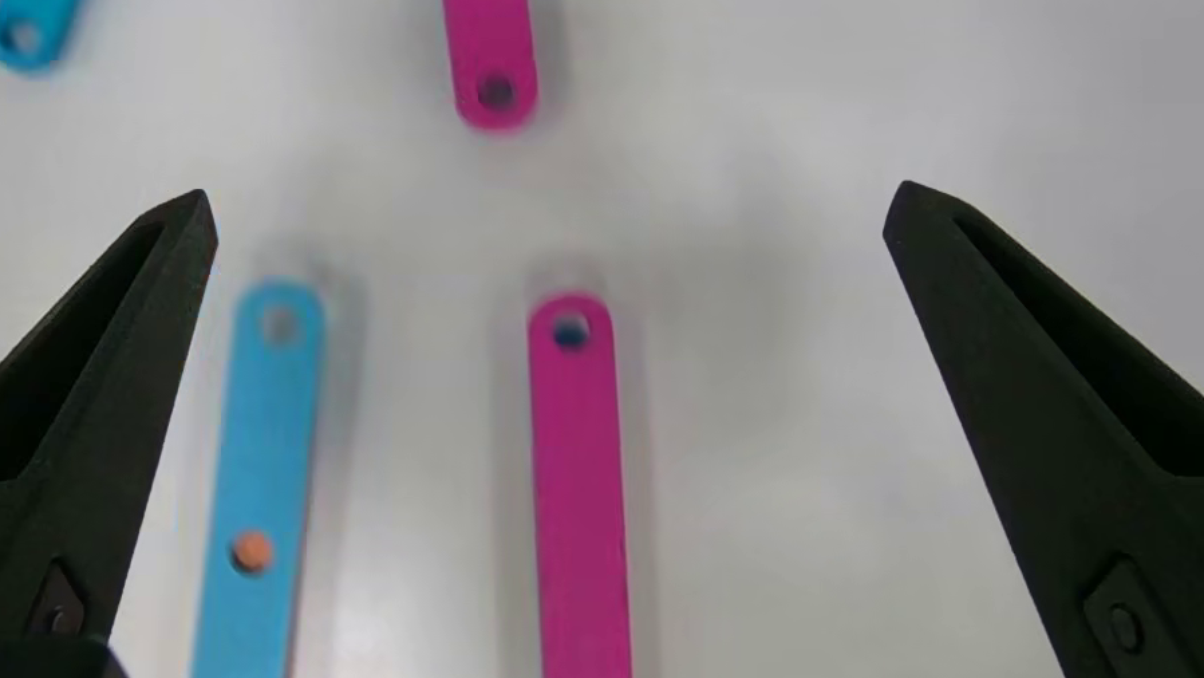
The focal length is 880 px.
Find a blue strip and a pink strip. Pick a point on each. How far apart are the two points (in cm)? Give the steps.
Blue strip: at (243, 642), depth: about 18.7 cm
Pink strip: at (576, 398), depth: about 19.7 cm
Offset in the image plane: about 8.9 cm
Depth offset = 19.7 - 18.7 = 1.0 cm
Total distance = sqrt(offset in the image plane^2 + depth offset^2) = sqrt(8.9^2 + 1.0^2) = 9.0 cm
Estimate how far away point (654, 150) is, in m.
0.22
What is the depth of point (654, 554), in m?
0.21
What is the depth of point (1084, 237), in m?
0.22
